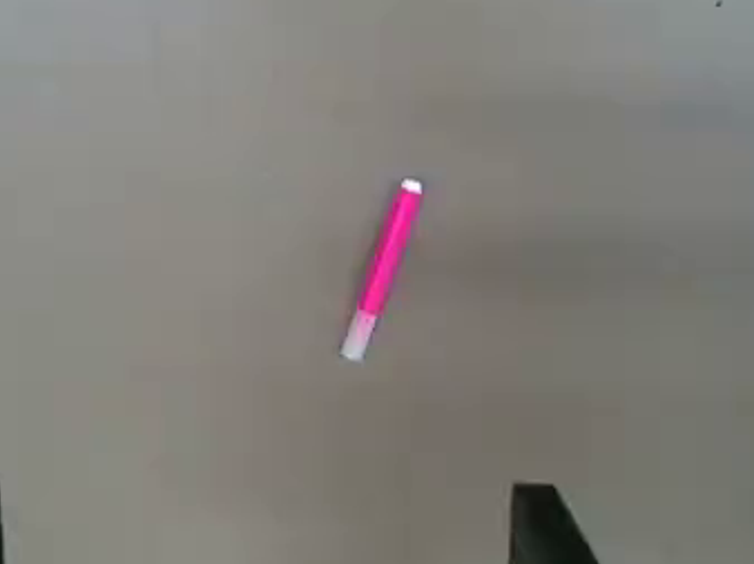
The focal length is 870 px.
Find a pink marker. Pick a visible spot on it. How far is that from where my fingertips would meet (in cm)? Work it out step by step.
Where the fingertips would meet: at (261, 496), depth ≈ 15.6 cm
Pink marker: at (382, 273), depth ≈ 59.6 cm
Forward = object depth - fingertip depth = 59.6 - 15.6 = 44.0 cm
Right of the fingertips ≈ 6.0 cm
Down from the fingertips ≈ -1.1 cm
Distance = √(forward² + right² + down²) = √(44.0² + 6.0² + (-1.1)²) = 44.4 cm
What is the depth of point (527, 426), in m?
0.630
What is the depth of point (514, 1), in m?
0.571
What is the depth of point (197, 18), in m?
0.571
